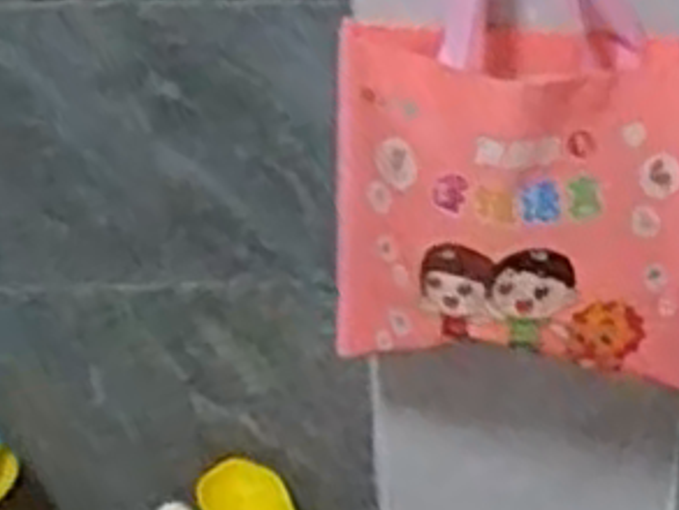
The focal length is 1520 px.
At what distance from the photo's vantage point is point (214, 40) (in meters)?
1.25

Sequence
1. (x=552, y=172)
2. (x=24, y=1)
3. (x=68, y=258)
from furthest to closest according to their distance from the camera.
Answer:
(x=68, y=258)
(x=24, y=1)
(x=552, y=172)

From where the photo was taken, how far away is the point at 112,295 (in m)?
1.40

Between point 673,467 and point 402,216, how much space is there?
0.37 meters

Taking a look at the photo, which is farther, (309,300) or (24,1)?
(309,300)

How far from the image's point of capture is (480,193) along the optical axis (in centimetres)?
100.8

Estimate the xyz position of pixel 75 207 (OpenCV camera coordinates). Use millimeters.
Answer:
(-216, -38, 1346)

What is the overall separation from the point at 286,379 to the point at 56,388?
203mm

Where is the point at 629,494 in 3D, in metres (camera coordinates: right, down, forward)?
(0.248, 0.208, 1.291)

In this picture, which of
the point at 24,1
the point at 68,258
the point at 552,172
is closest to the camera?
the point at 552,172

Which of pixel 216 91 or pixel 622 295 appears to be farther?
pixel 216 91

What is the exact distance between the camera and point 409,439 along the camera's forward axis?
1.32 metres

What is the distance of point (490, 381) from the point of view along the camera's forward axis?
1261mm

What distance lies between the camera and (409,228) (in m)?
1.07

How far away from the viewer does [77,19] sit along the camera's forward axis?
4.047ft

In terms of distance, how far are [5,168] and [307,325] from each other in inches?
11.20

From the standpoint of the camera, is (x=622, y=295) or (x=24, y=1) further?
(x=24, y=1)

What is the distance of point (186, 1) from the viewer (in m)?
1.24

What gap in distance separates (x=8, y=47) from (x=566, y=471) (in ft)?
1.85

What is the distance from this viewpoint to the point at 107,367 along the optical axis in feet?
4.71

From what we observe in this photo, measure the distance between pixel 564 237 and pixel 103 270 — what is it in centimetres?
50.9

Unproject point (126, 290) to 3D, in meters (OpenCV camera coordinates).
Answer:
(-0.183, 0.033, 1.394)

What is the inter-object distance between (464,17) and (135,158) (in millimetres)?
356
